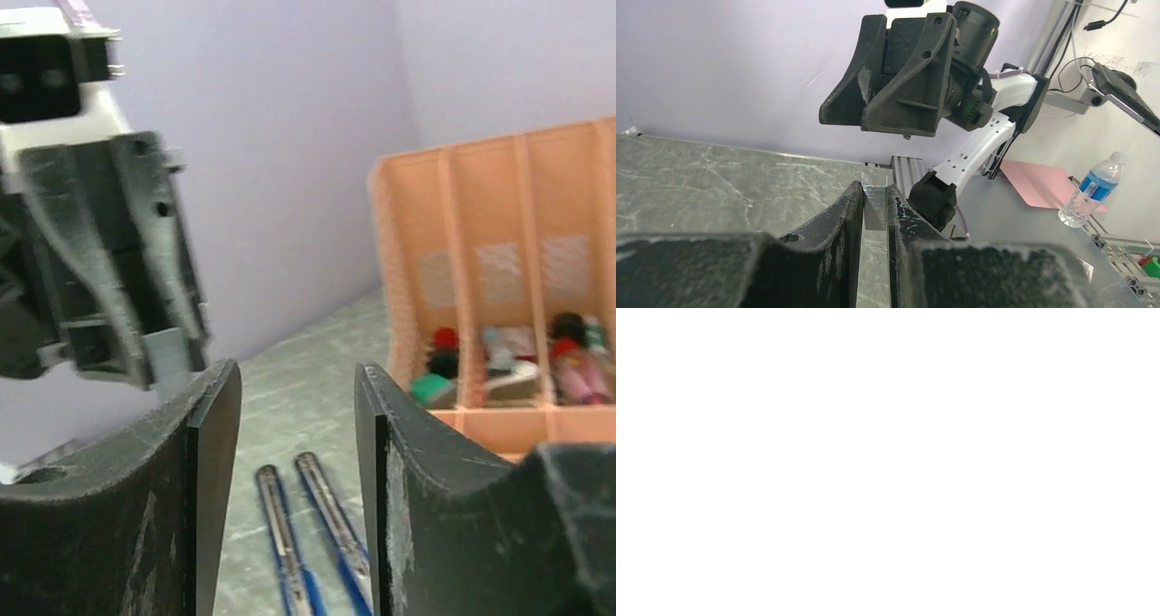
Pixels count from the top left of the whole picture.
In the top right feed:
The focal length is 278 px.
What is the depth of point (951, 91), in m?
0.30
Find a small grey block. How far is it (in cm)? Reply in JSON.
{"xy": [874, 208], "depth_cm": 13.2}
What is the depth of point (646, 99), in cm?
69.8
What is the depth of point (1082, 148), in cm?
94.9
